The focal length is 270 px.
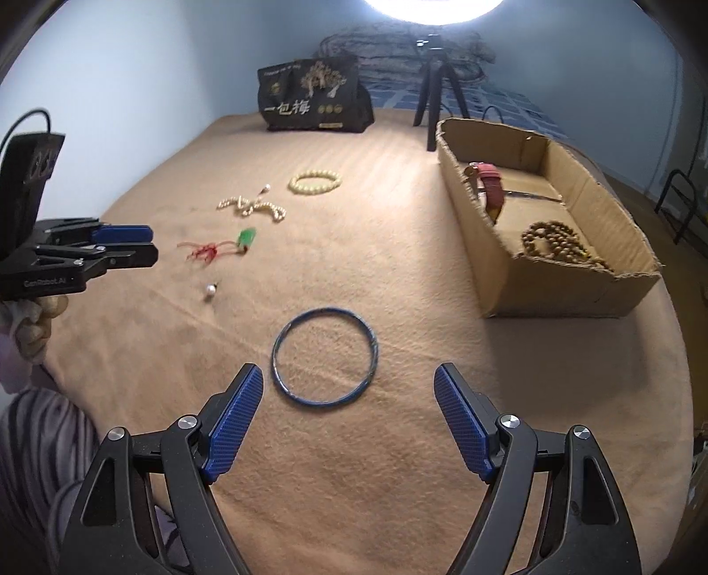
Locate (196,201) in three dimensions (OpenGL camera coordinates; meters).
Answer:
(-0.214, 0.131, -0.325)

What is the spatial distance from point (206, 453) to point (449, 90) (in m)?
1.21

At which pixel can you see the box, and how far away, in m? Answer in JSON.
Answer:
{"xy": [500, 261], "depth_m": 0.135}

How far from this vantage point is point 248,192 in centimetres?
31.3

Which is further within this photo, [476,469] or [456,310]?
[456,310]

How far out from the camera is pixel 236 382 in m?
0.10

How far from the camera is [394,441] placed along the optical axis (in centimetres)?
13.2

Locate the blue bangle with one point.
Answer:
(325,356)

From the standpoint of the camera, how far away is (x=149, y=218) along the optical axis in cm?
32.4

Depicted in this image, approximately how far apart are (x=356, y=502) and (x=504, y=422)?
9.3cm

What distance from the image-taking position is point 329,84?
0.38m

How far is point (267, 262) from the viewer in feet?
0.74

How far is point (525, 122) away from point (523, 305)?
73.8 cm

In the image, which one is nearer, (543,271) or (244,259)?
(543,271)

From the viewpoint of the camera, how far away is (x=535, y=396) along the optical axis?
0.13 metres

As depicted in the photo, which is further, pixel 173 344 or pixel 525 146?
pixel 525 146

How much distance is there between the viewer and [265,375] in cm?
16.4

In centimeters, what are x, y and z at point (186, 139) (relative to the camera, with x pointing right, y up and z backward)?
(-42.9, 40.8, -54.1)

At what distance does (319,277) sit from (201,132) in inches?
27.02
